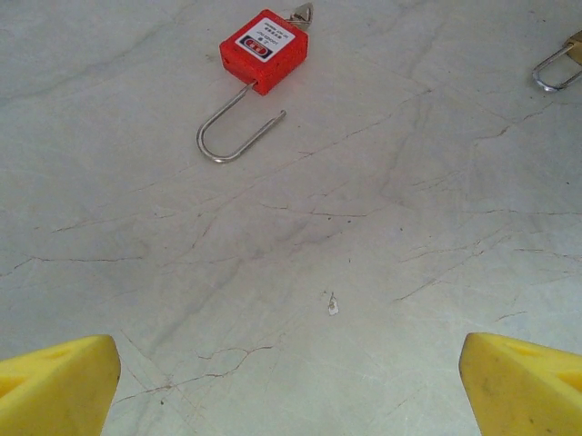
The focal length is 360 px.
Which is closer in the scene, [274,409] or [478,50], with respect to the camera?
[274,409]

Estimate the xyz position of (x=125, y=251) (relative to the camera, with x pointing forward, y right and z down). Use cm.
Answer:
(19.4, -8.8, 1.7)

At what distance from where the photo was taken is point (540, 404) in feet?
0.217

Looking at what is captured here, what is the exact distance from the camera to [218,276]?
0.622 ft

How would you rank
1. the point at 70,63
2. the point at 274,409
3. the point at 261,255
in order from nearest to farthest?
the point at 274,409 < the point at 261,255 < the point at 70,63

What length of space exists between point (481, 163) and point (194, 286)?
18.5cm

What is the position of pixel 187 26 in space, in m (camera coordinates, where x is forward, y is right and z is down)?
(0.261, -0.072, -0.142)

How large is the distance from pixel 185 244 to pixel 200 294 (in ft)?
0.097

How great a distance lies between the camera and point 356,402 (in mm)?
167

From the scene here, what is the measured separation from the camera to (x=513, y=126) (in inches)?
9.02

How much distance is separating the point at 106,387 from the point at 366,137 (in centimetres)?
19.1

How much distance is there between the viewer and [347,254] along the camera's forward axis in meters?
0.195

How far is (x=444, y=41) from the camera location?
10.16 inches

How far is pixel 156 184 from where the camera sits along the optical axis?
0.690ft

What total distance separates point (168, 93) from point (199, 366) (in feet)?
0.566

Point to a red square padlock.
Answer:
[264,50]

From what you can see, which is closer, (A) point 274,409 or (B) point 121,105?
(A) point 274,409

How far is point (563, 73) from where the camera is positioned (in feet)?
0.812
